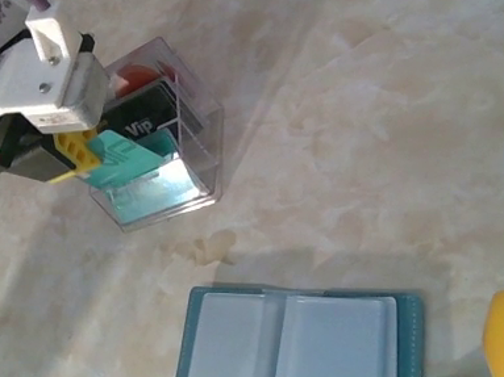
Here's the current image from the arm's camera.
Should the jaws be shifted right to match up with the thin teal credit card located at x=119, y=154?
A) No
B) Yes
A
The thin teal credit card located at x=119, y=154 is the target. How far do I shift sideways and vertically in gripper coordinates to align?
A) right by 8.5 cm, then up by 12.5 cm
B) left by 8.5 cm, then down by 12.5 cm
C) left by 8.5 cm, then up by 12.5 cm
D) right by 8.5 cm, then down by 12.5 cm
B
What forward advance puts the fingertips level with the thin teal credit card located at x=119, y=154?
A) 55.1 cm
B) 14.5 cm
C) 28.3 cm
C
